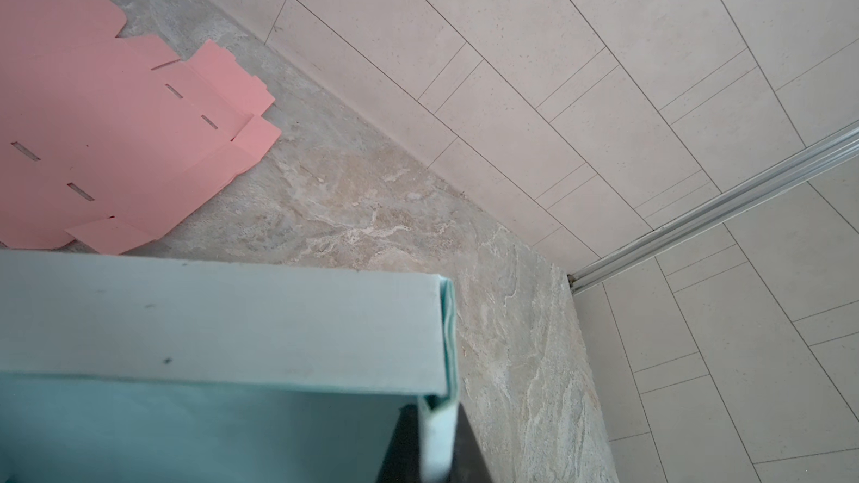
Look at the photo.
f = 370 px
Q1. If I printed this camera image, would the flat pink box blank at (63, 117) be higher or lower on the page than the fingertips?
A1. The flat pink box blank at (63, 117) is higher in the camera image.

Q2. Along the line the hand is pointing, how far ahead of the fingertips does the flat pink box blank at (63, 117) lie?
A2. 26 cm ahead.

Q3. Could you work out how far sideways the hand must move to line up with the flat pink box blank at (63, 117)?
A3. Approximately 30 cm to the left.

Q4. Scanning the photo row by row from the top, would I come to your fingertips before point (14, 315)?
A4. No.

